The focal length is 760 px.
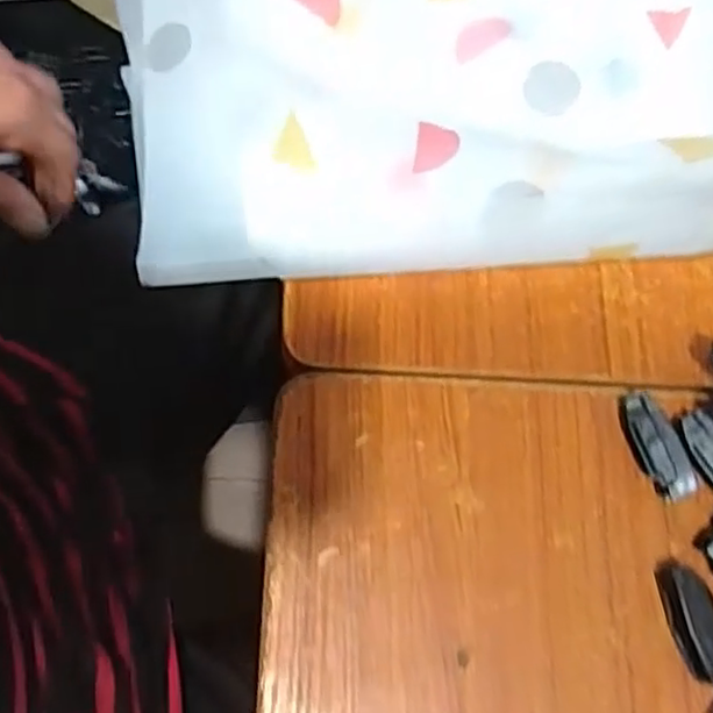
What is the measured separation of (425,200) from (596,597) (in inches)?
7.61

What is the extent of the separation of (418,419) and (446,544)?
5.7cm

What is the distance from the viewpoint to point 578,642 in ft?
1.105

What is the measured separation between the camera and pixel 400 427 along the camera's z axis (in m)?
0.358

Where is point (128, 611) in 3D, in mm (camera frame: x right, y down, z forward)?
(-118, 130, 397)

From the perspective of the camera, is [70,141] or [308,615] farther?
[70,141]

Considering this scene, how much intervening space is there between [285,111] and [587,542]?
0.815 ft

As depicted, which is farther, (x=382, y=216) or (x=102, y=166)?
(x=102, y=166)

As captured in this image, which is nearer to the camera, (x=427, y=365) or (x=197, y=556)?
(x=427, y=365)

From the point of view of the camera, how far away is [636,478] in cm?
36.1

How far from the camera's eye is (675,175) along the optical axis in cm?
36.2

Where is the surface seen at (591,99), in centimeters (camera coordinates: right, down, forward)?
(12.7, -14.0, 41.0)

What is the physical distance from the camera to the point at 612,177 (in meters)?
0.357

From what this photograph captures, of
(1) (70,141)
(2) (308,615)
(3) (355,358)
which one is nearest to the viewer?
(2) (308,615)

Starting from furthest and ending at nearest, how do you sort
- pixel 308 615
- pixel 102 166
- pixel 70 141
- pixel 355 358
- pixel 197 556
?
pixel 197 556 → pixel 102 166 → pixel 70 141 → pixel 355 358 → pixel 308 615

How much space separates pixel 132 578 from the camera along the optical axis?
0.414 m

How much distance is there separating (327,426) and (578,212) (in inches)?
6.12

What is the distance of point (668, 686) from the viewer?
1.106 ft

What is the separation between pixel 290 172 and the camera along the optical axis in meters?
0.364

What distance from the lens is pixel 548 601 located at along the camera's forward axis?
341 mm

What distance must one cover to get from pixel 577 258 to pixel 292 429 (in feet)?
0.538

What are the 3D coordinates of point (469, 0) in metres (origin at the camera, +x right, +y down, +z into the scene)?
(0.059, -0.189, 0.397)

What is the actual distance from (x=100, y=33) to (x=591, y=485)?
0.679m
